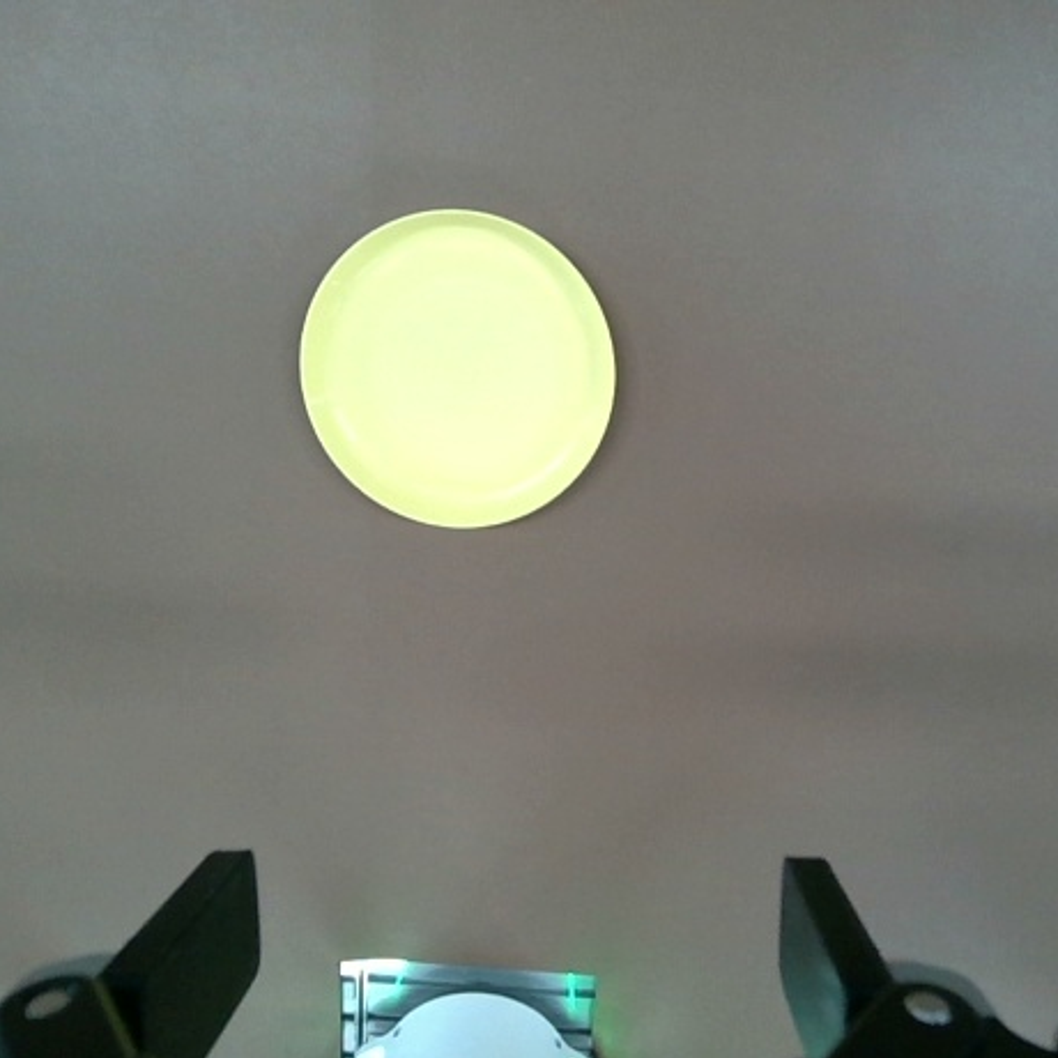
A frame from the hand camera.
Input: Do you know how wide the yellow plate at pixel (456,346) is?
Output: Around 18.5 centimetres, I'd say.
